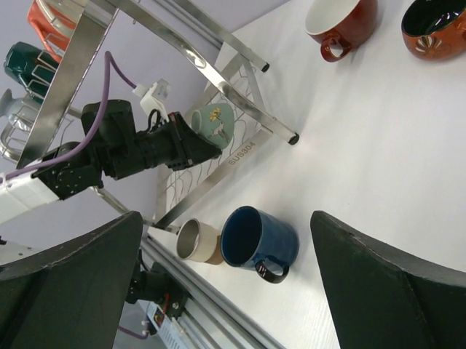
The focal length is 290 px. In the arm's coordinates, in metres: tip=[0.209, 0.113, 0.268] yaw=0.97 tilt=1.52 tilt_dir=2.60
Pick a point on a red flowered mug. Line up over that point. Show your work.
Red flowered mug: at (434, 23)
Spot straight below the gripper: (417, 293)
Error right in the picture ≈ 0.141 m
Error up in the picture ≈ 0.302 m
Picture right, in the arm's axes = (cos(yaw), sin(yaw)) = (cos(0.97), sin(0.97)) = (0.565, 0.825)
Picture up, in the arm's axes = (-sin(yaw), cos(yaw)) = (-0.825, 0.565)
Move = error right · picture right + error up · picture up = 0.141 · (0.565, 0.825) + 0.302 · (-0.825, 0.565) = (-0.169, 0.287) m
Target = tip + move = (0.209, 0.113) + (-0.169, 0.287) = (0.040, 0.400) m
Length of the move = √((-0.169)² + 0.287²) = 0.333 m
Already lined up (within 0.02 m)? 0.333 ≥ 0.02, so no
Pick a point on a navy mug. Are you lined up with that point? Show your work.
Navy mug: at (261, 243)
Spot straight below the gripper: (417, 293)
Error right in the picture ≈ -0.138 m
Error up in the picture ≈ 0.076 m
Picture right, in the arm's axes = (cos(yaw), sin(yaw)) = (cos(0.97), sin(0.97)) = (0.565, 0.825)
Picture up, in the arm's axes = (-sin(yaw), cos(yaw)) = (-0.825, 0.565)
Move = error right · picture right + error up · picture up = -0.138 · (0.565, 0.825) + 0.076 · (-0.825, 0.565) = (-0.141, -0.071) m
Target = tip + move = (0.209, 0.113) + (-0.141, -0.071) = (0.068, 0.042) m
Length of the move = √((-0.141)² + (-0.071)²) = 0.158 m
Lined up (within 0.02 m)? 0.158 ≥ 0.02, so no
